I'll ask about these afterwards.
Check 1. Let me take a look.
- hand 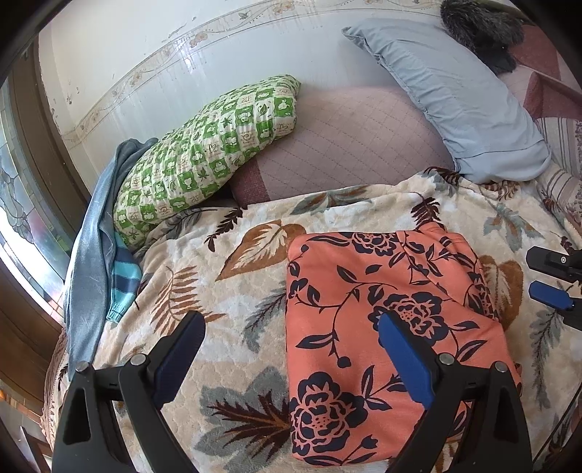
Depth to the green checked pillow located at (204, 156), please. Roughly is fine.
Looks like 0.39 m.
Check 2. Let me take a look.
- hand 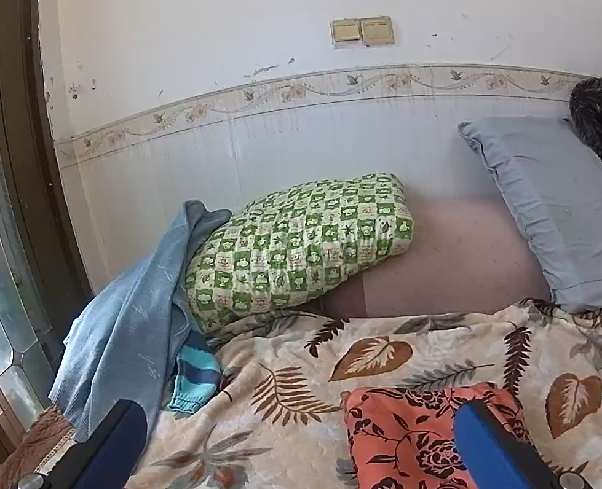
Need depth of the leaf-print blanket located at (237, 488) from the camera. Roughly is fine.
The depth is 0.41 m.
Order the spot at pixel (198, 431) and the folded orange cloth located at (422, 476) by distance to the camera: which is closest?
Going with the folded orange cloth located at (422, 476).
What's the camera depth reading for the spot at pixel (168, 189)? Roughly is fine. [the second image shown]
I'd estimate 1.17 m.
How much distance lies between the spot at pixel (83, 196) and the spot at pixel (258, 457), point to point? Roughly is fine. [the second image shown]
I'd say 1.15 m.
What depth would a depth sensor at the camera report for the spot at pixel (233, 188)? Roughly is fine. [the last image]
1.14 m from the camera.
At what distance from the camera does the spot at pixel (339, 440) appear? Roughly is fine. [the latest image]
0.49 m from the camera.
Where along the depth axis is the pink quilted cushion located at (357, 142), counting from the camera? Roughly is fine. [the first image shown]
The camera is 0.42 m from the pink quilted cushion located at (357, 142).
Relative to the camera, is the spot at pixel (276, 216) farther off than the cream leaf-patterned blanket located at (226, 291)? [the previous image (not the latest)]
yes
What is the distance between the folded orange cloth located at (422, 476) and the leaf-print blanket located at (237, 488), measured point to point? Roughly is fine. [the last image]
Around 0.23 m.
